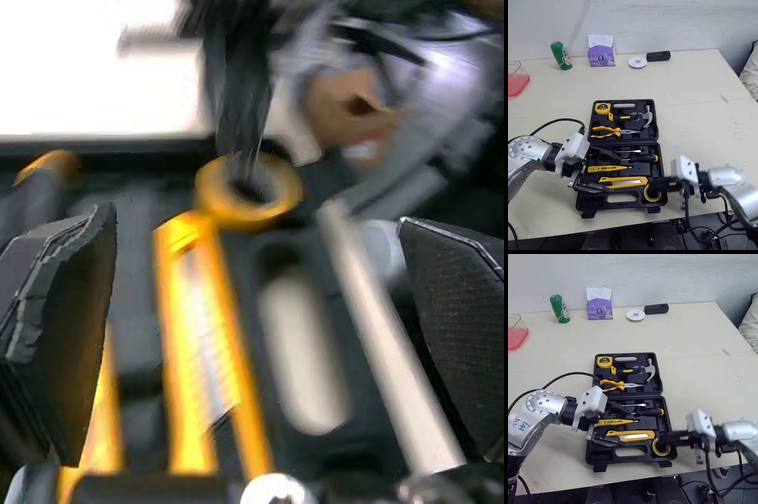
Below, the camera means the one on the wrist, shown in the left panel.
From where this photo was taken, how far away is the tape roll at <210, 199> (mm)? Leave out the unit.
217
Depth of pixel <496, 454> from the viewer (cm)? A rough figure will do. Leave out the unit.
7
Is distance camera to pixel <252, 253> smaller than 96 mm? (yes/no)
no
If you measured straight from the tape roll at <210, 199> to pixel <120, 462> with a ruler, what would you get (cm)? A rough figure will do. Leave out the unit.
13
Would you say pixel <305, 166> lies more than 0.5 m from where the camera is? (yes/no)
no
